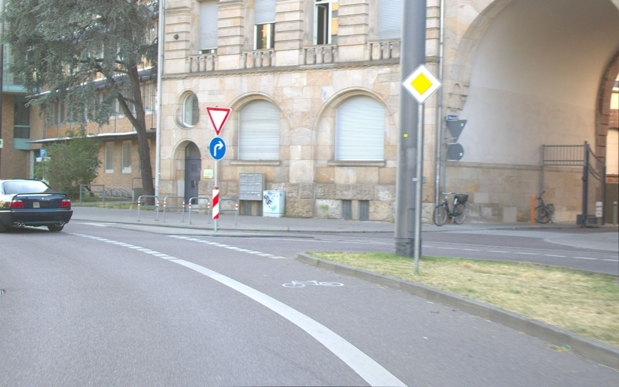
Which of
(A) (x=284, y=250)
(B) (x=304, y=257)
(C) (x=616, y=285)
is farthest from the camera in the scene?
(A) (x=284, y=250)

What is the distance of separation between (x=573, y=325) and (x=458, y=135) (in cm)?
2663

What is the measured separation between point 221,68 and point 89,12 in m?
5.98

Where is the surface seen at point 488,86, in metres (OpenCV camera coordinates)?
(6.26, -3.54, 38.25)

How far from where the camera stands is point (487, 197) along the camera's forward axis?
38.4m

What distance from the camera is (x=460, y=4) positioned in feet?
120

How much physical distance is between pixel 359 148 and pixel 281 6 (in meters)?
6.65

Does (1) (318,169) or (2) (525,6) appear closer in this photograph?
(2) (525,6)

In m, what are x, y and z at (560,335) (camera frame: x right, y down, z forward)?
(2.25, 1.29, 9.83)

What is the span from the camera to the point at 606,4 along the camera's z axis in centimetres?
3977

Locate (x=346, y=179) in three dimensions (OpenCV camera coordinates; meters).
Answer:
(1.39, -0.35, 39.43)

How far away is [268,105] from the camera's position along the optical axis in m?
42.2

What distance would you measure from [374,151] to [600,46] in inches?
424

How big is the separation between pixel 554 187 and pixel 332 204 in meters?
8.86

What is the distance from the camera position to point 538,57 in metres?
40.4

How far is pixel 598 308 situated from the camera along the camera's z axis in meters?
12.8

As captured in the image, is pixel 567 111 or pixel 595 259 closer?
pixel 595 259

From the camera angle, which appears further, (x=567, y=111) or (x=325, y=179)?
(x=567, y=111)

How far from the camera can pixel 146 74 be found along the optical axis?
1900 inches

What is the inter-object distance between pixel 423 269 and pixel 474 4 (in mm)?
21137

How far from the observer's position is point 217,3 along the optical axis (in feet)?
145

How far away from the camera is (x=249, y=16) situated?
42.2 meters

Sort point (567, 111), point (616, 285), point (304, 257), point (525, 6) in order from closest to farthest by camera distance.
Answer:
point (616, 285) → point (304, 257) → point (525, 6) → point (567, 111)
